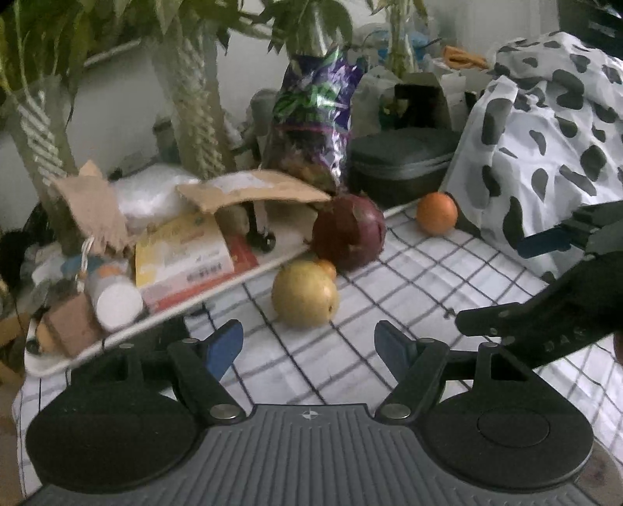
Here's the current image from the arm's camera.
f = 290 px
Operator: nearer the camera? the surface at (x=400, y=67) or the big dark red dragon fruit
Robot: The big dark red dragon fruit is the nearer one.
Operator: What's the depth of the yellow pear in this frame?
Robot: That's 22.6 centimeters.
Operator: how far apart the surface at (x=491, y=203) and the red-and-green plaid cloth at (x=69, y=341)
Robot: This photo doesn't show any red-and-green plaid cloth.
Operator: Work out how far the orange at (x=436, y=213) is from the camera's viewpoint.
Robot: That's 31.5 centimeters.
